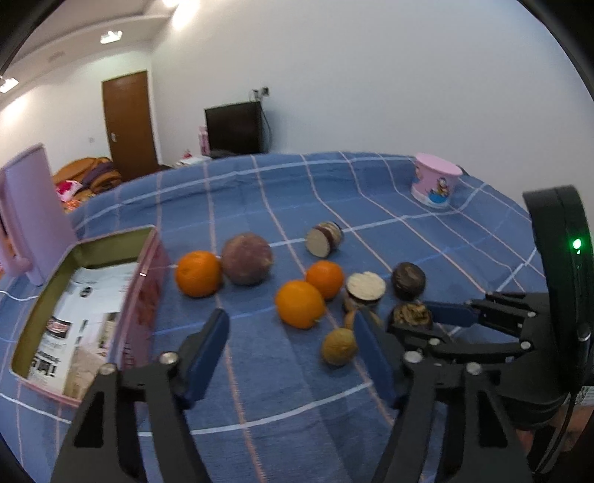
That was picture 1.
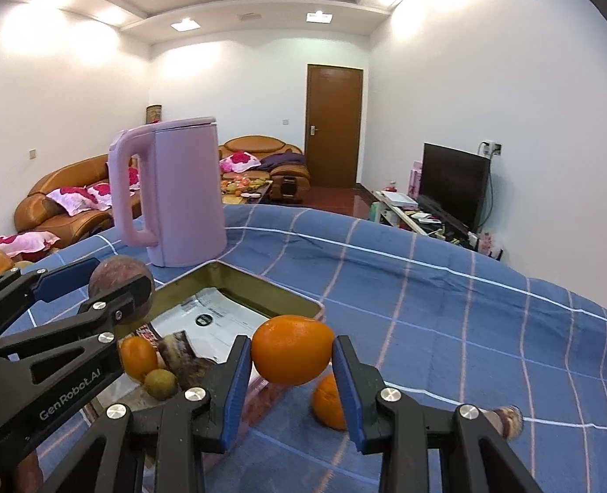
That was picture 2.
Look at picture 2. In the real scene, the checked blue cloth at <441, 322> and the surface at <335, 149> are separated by 4153 millimeters, point to point.
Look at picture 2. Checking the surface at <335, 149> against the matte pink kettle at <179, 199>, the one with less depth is the matte pink kettle at <179, 199>.
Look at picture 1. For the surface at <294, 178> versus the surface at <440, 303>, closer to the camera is the surface at <440, 303>.
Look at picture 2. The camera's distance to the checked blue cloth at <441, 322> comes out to 276 millimeters.
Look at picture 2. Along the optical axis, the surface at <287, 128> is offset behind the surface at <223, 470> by 3762 millimeters.
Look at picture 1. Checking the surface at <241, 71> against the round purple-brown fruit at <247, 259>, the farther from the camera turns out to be the surface at <241, 71>.
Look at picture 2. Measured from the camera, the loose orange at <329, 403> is 159 millimeters away.
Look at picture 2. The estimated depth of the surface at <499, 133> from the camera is 1176 millimeters.
